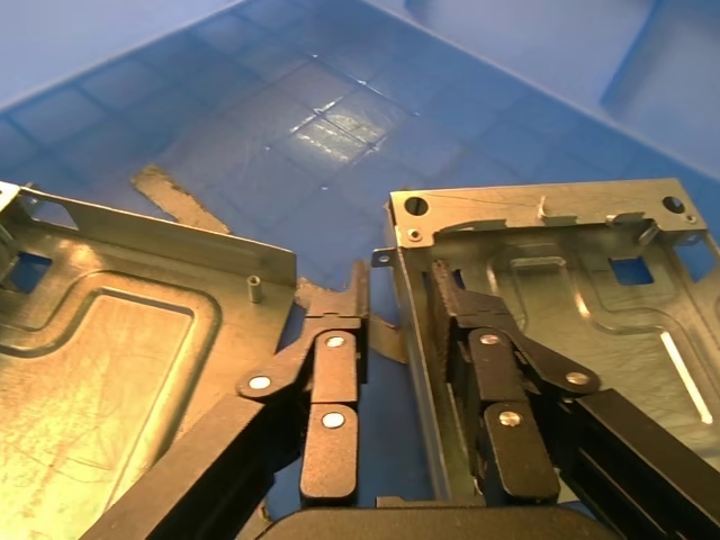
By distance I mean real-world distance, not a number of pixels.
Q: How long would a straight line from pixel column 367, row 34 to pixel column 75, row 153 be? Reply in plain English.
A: It's about 20.6 centimeters.
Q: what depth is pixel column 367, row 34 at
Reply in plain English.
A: 34.8 centimeters, roughly.
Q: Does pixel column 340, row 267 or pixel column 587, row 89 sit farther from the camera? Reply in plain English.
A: Looks like pixel column 587, row 89.
